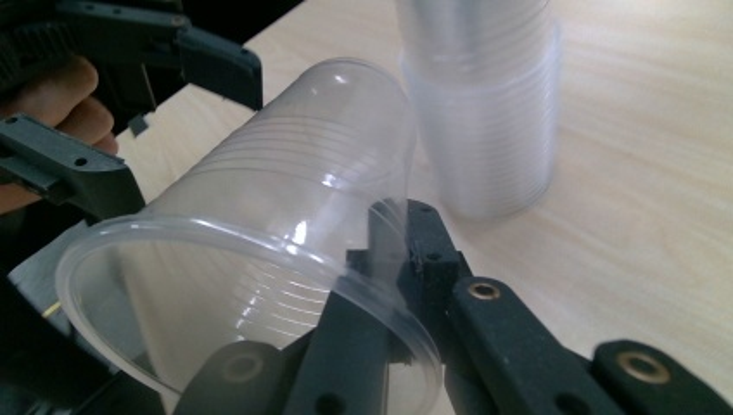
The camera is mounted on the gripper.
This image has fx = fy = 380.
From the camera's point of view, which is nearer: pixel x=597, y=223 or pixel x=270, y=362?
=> pixel x=270, y=362
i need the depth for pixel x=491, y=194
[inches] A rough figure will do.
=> 8
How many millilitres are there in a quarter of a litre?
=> 250 millilitres
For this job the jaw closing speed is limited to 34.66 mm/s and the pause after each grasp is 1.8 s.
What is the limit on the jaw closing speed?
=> The jaw closing speed is limited to 34.66 mm/s.
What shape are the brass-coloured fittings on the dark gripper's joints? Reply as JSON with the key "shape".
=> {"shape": "ring"}
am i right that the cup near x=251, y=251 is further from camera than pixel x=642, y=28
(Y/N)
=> N
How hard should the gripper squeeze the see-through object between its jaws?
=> Squeeze it only lightly, because its thin wall could easily bend or crack.
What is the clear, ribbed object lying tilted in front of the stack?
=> It is a clear disposable plastic cup.
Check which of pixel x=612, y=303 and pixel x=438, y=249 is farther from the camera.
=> pixel x=612, y=303
